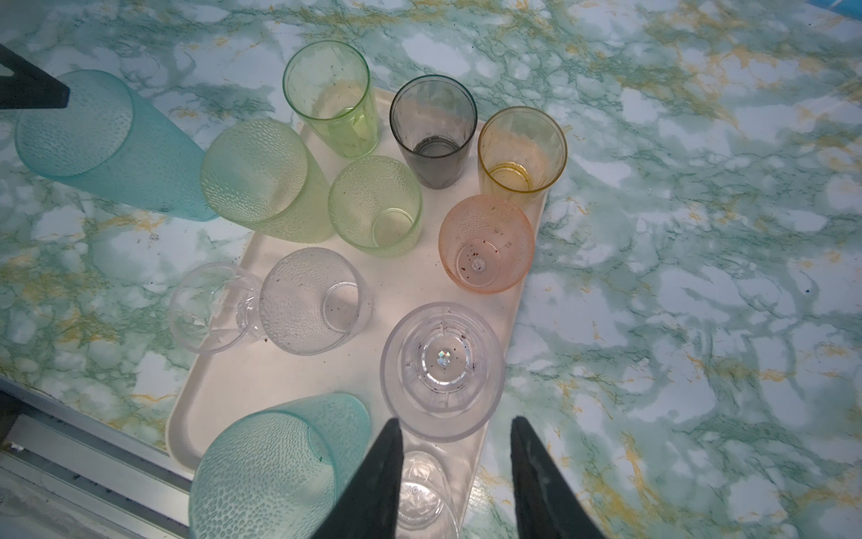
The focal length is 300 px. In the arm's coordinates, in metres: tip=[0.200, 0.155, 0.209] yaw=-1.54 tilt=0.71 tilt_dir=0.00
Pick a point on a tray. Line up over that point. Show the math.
Tray: at (240, 380)
Where the gripper would land: (445, 372)
Offset right in the image: about -0.191 m
Offset up in the image: about -0.006 m
Image right, in the arm's axes = (cos(yaw), sin(yaw)) = (cos(-1.54), sin(-1.54)) = (0.031, -1.000)
Image up, in the arm's axes = (-sin(yaw), cos(yaw)) = (1.000, 0.031)
Move = offset right * image right + offset up * image up = -0.191 * (0.031, -1.000) + (-0.006) * (1.000, 0.031) = (-0.012, 0.191) m
Goal = tip + move = (0.200, 0.155) + (-0.012, 0.191) = (0.188, 0.346) m
Length of the move = sqrt((-0.012)^2 + 0.191^2) = 0.191 m
Lined up already (within 0.02 m)? 0.191 >= 0.02, so no
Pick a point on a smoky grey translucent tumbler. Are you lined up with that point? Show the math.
Smoky grey translucent tumbler: at (432, 111)
Where the gripper would land: (445, 372)
Offset right in the image: about -0.015 m
Offset up in the image: about 0.230 m
Image right, in the arm's axes = (cos(yaw), sin(yaw)) = (cos(-1.54), sin(-1.54)) = (0.031, -1.000)
Image up, in the arm's axes = (-sin(yaw), cos(yaw)) = (1.000, 0.031)
Move = offset right * image right + offset up * image up = -0.015 * (0.031, -1.000) + 0.230 * (1.000, 0.031) = (0.230, 0.022) m
Goal = tip + move = (0.200, 0.155) + (0.230, 0.022) = (0.430, 0.177) m
Length of the move = sqrt(0.230^2 + 0.022^2) = 0.231 m
Lined up (within 0.02 m)? 0.231 >= 0.02, so no
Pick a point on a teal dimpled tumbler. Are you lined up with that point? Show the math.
Teal dimpled tumbler: at (106, 144)
Where the gripper would land: (445, 372)
Offset right in the image: about -0.231 m
Offset up in the image: about 0.147 m
Image right, in the arm's axes = (cos(yaw), sin(yaw)) = (cos(-1.54), sin(-1.54)) = (0.031, -1.000)
Image up, in the arm's axes = (-sin(yaw), cos(yaw)) = (1.000, 0.031)
Move = offset right * image right + offset up * image up = -0.231 * (0.031, -1.000) + 0.147 * (1.000, 0.031) = (0.140, 0.236) m
Goal = tip + move = (0.200, 0.155) + (0.140, 0.236) = (0.340, 0.391) m
Length of the move = sqrt(0.140^2 + 0.236^2) = 0.274 m
Lined up (within 0.02 m)? 0.274 >= 0.02, so no
